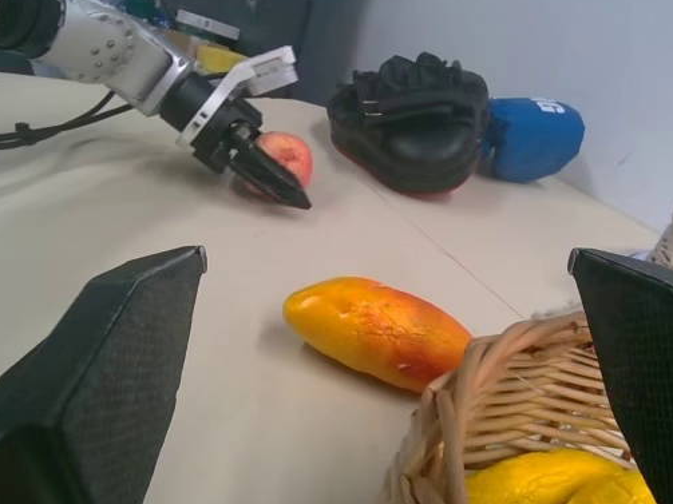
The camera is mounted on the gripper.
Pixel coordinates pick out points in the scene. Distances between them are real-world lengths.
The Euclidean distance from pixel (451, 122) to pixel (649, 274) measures 50.8 cm.
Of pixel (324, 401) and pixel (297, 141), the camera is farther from pixel (297, 141).
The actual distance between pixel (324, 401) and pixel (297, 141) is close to 25.4 cm.
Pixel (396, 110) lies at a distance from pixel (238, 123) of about 20.1 cm.
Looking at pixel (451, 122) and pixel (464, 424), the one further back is pixel (451, 122).
